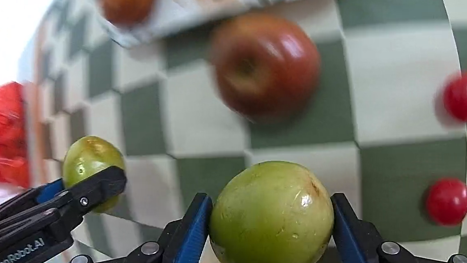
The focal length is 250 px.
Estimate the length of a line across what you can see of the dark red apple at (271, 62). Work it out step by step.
Actual size: about 5.9 cm
Endpoints: (215, 77), (317, 51)
Apparent size = sqrt((317 - 215)^2 + (77 - 51)^2) = 105 px
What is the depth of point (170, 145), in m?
0.223
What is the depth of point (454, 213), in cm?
12.0
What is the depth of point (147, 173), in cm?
23.9
